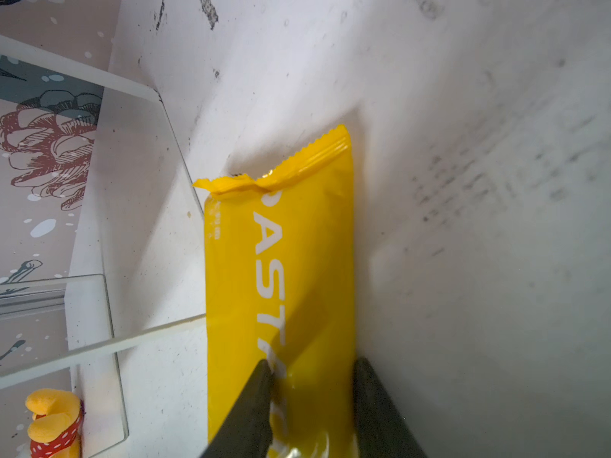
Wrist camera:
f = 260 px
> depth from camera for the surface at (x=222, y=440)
About 6.2 centimeters.
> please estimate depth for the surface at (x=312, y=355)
Roughly 8.6 centimeters.
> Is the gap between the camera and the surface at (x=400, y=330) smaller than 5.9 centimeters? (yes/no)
No.
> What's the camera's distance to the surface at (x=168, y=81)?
Looks like 22.0 centimeters.
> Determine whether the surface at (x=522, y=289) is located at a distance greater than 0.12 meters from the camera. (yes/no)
No.
